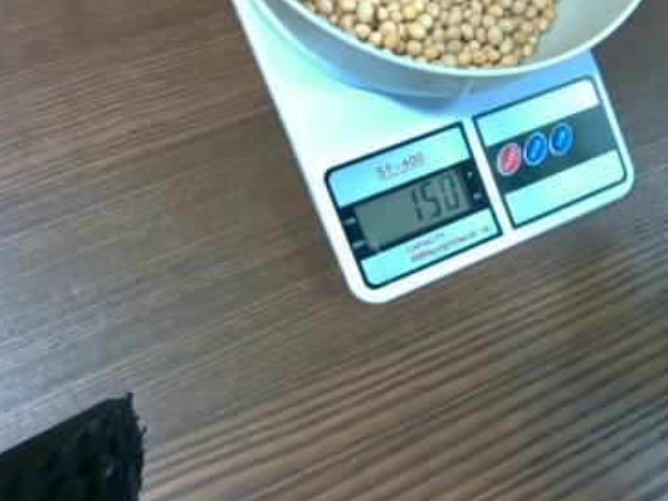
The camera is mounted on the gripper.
Let me know the depth of point (384,219).
=> around 10.2 in
Tell me the distance from the viewpoint to point (331,145).
=> around 10.1 in
Let me know the depth of point (569,366).
=> around 10.9 in
Please give distance of point (331,145) from point (646,87).
=> around 7.0 in
How far is point (272,116) from where the picture was taken?
=> around 11.0 in
What's the distance between point (602,211) and point (569,366)?
=> around 3.1 in
camera to point (646,87) distance pls
=> around 11.6 in
Please verify whether the lens is less than 7 in from point (588,309).
=> nope
